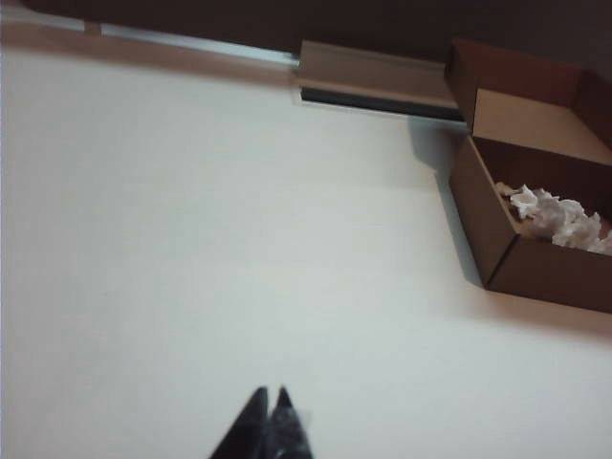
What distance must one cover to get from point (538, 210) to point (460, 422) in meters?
0.280

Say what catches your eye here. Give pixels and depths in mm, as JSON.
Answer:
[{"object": "paper balls", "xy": [559, 218], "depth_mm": 443}]

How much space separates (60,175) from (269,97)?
0.308 m

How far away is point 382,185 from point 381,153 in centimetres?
7.7

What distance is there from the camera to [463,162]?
0.486 meters

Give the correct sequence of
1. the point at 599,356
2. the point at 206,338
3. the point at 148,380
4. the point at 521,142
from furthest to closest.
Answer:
the point at 521,142, the point at 599,356, the point at 206,338, the point at 148,380

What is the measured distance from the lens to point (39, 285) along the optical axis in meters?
0.300

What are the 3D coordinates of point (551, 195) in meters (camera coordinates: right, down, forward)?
(0.287, -0.042, 0.527)

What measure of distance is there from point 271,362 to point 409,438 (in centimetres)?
9.7

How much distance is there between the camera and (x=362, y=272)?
14.62 inches

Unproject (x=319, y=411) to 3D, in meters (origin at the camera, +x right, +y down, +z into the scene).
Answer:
(0.004, 0.111, 0.267)

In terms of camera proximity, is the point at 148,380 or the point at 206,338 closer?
the point at 148,380

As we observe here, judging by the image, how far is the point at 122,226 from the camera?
1.183ft

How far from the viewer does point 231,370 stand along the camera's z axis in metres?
0.277

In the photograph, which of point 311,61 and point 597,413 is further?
point 311,61

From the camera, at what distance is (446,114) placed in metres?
0.690

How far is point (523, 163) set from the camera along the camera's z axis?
0.507 m

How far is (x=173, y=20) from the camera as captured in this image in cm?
66.5
